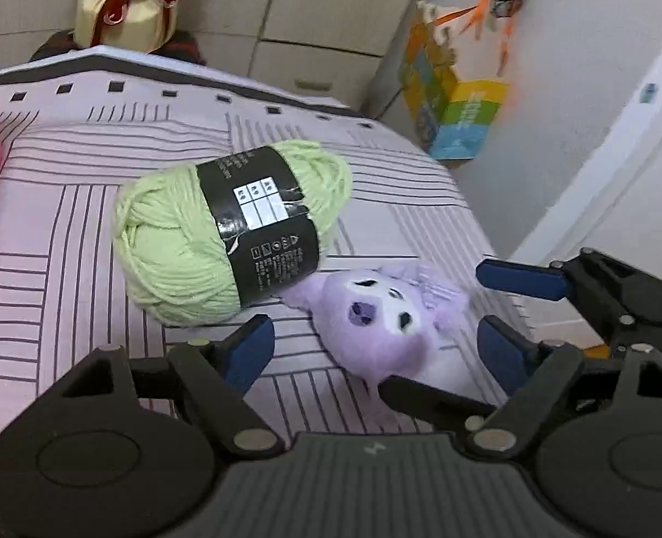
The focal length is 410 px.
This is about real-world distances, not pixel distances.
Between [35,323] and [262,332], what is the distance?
0.14 m

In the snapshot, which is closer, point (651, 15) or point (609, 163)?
point (651, 15)

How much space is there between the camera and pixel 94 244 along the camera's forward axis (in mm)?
214

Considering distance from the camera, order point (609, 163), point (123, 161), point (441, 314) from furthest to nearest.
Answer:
point (609, 163), point (123, 161), point (441, 314)

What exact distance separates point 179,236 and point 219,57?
2.751ft

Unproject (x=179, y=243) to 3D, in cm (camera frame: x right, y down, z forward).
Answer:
(-6.5, -1.0, 16.8)

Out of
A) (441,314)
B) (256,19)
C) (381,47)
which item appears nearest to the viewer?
(441,314)

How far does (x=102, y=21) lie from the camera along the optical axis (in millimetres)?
486

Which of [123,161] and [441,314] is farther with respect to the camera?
[123,161]

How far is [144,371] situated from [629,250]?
0.96 meters

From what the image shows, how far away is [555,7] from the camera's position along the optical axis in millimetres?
496

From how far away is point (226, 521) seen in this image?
46 mm

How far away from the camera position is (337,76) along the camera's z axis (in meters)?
0.99

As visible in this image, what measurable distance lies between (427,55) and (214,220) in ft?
2.04

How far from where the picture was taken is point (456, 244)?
0.33 m

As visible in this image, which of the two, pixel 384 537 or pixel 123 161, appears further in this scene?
pixel 123 161

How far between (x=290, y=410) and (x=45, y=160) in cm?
23.7

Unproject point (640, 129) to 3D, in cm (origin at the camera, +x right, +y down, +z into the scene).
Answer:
(46.1, -19.9, 45.4)

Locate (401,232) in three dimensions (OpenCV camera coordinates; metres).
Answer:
(0.055, -0.029, 0.315)

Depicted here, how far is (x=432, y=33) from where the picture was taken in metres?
0.60

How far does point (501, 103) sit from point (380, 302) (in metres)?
0.56

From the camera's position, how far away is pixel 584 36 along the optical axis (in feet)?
1.50

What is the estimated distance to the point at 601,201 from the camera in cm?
57.1
